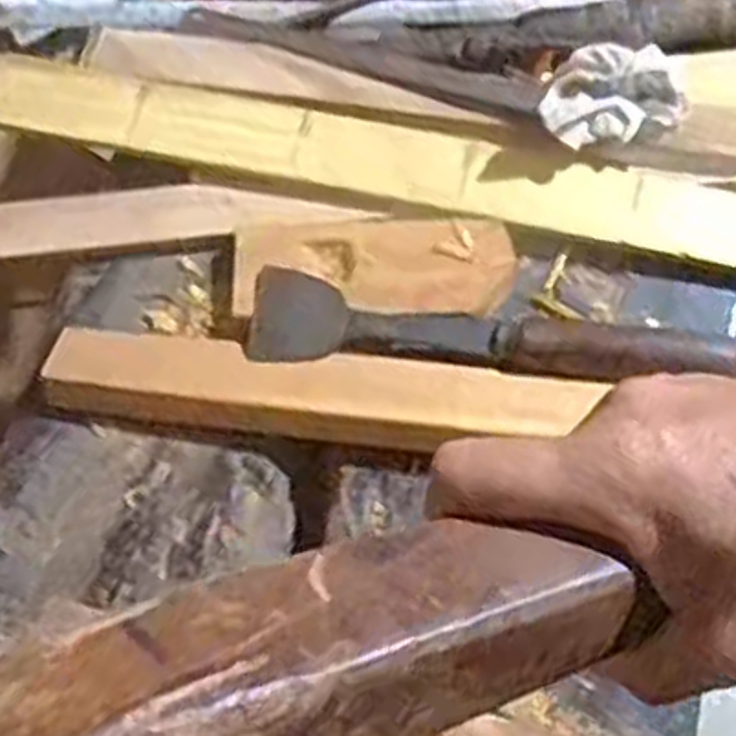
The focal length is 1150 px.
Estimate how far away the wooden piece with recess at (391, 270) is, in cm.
66.2
